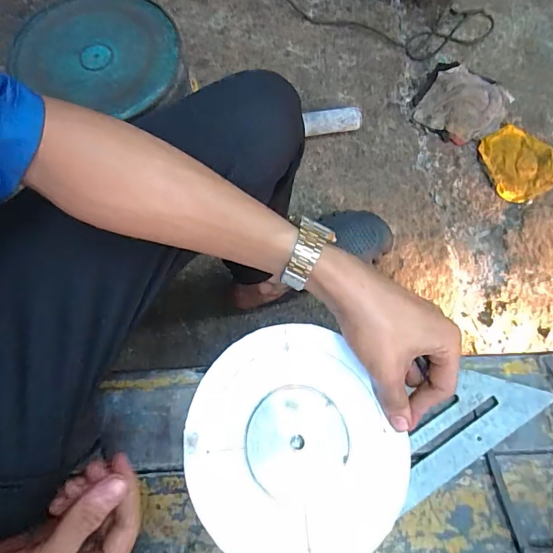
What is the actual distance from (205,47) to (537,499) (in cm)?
99.7

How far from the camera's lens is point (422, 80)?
949 millimetres

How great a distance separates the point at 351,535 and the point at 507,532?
264 mm

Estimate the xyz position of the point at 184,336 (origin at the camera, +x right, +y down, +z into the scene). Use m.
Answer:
(-0.170, 0.099, 0.801)

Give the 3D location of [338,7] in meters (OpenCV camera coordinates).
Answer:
(0.157, -0.692, 0.977)

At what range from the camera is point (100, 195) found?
0.900 feet

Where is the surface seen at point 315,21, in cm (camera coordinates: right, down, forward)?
(9.5, -62.9, 94.3)

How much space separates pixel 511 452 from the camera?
1.635 ft

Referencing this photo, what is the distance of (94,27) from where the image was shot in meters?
0.568

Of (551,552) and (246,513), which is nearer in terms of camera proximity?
(246,513)

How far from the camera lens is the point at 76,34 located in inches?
22.42

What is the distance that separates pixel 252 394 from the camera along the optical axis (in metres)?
0.340

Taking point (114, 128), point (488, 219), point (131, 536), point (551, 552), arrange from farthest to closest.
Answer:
point (488, 219) → point (551, 552) → point (131, 536) → point (114, 128)

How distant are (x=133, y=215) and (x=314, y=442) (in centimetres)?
21.0

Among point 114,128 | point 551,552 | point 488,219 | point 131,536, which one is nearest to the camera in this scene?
point 114,128

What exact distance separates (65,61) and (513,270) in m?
0.899

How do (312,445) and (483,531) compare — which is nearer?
(312,445)

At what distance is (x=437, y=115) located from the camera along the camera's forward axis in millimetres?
944

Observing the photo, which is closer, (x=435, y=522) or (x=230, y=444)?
(x=230, y=444)

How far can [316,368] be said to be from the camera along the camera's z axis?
34.7cm

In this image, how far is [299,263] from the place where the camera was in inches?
11.45

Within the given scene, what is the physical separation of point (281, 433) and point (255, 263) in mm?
127

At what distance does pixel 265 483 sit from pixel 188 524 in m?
0.207
